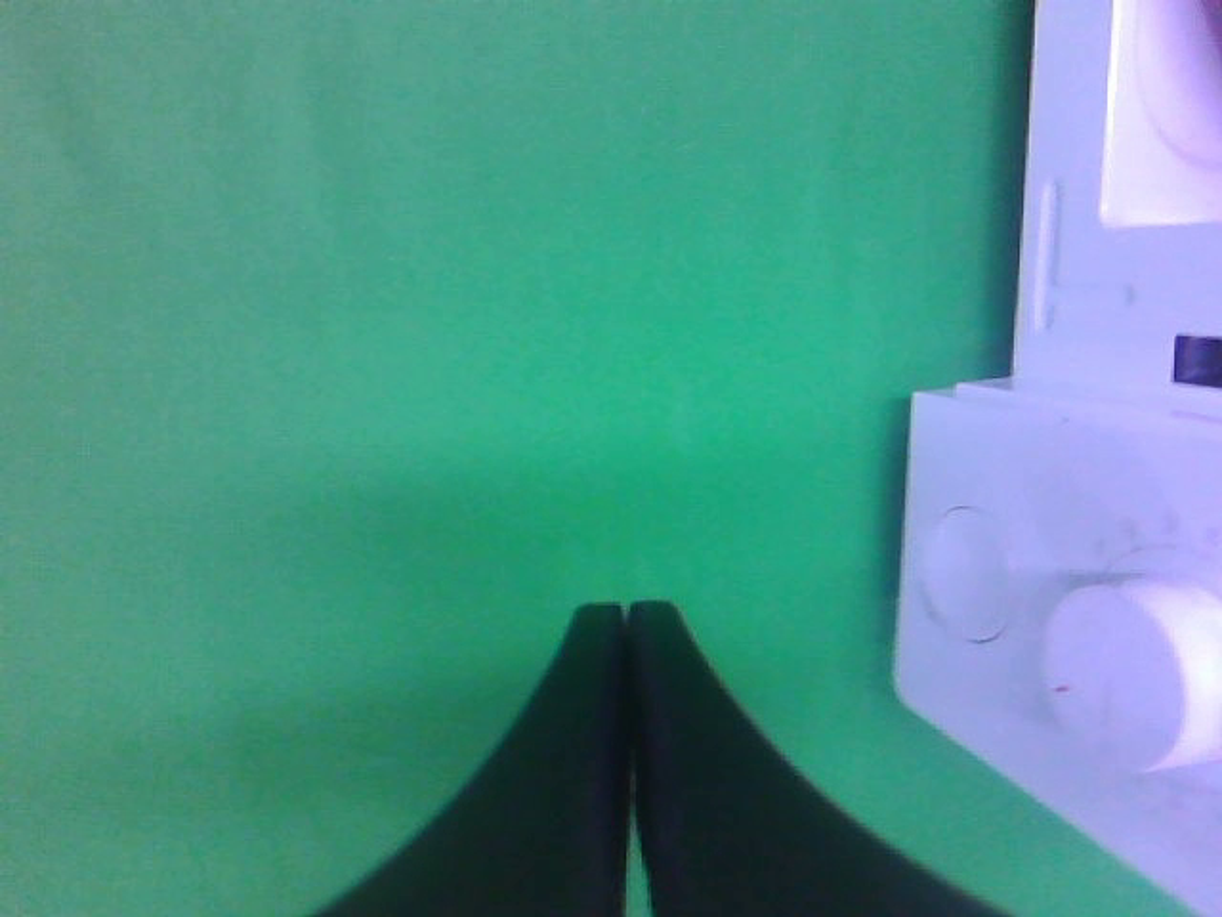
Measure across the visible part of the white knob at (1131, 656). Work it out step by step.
Real span ~ 3.6 cm
Edge pixels: (1131, 579), (1131, 768)
Apparent span = 768 - 579 = 189 px
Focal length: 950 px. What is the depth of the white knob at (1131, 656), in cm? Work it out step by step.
Distance = focal length * real span / apparent span = 950 * 3.6 / 189 = 18.1 cm
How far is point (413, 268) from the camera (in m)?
0.232
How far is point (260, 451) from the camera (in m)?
0.227
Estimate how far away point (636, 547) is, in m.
0.265
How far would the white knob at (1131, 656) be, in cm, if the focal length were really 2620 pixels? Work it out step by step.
Distance = focal length * real span / apparent span = 2620 * 3.6 / 189 = 49.9 cm
